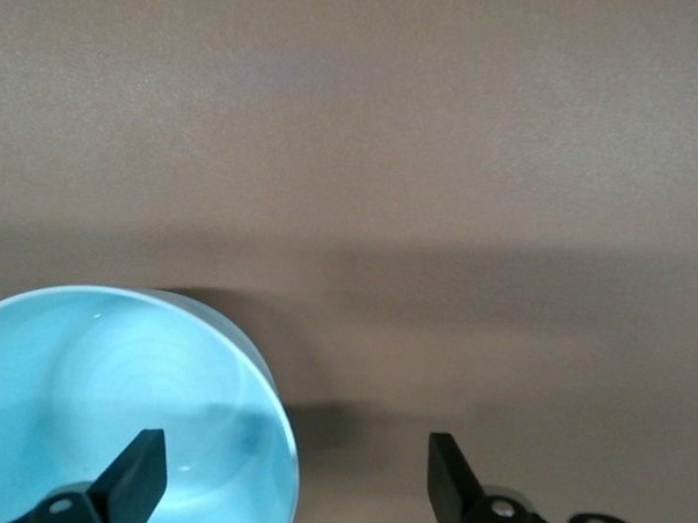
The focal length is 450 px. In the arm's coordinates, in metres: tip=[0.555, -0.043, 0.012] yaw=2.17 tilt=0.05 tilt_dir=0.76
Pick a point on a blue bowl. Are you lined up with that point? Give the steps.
Blue bowl: pixel (68, 369)
Where the gripper would land: (301, 442)
Gap right in the image ~ -0.090 m
Gap up in the image ~ 0.025 m
Image right, in the arm's axes = (cos(yaw), sin(yaw)) = (cos(2.17), sin(2.17)) = (-0.564, 0.826)
Image up, in the arm's axes = (-sin(yaw), cos(yaw)) = (-0.826, -0.564)
Move = gap right * image right + gap up * image up = -0.090 * (-0.564, 0.826) + 0.025 * (-0.826, -0.564) = (0.030, -0.088) m
Target = tip + move = (0.555, -0.043) + (0.030, -0.088) = (0.585, -0.131) m
Distance to move = sqrt(0.030**2 + (-0.088)**2) = 0.093 m
Lined up (within 0.02 m)? 0.093 >= 0.02, so no
